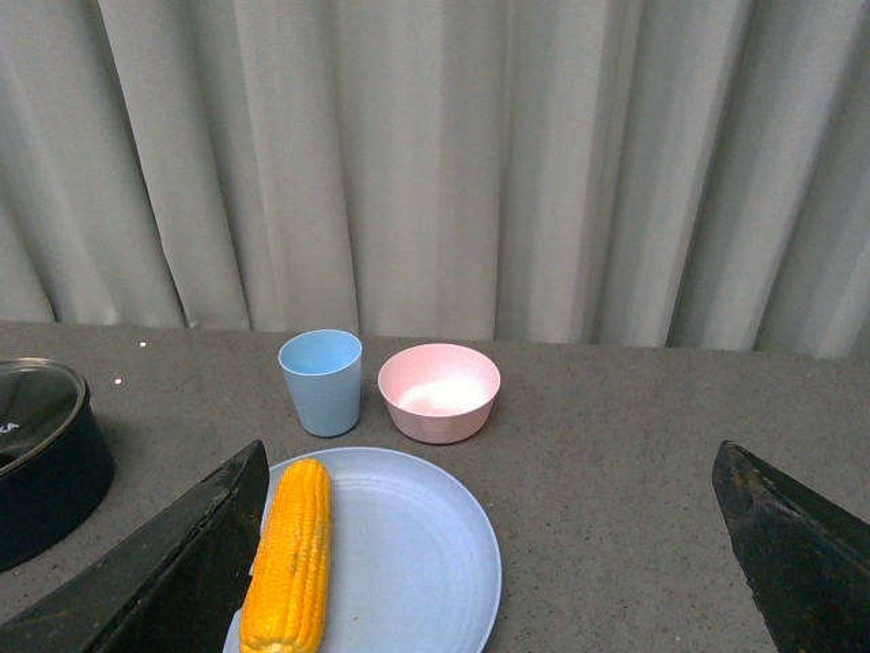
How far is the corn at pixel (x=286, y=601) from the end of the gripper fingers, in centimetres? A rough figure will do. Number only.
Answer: 28
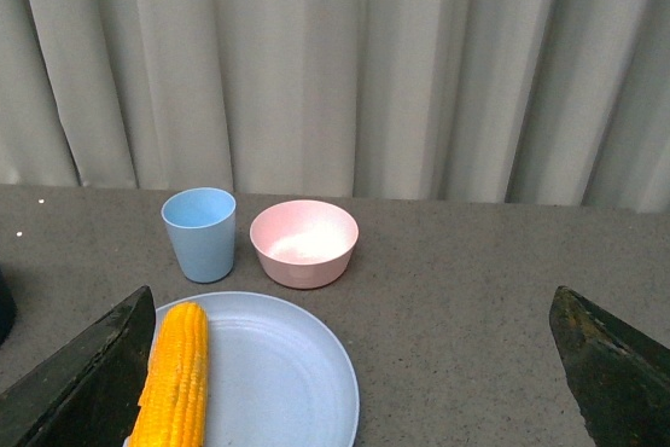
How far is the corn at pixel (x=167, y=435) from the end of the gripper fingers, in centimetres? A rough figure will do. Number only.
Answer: 28
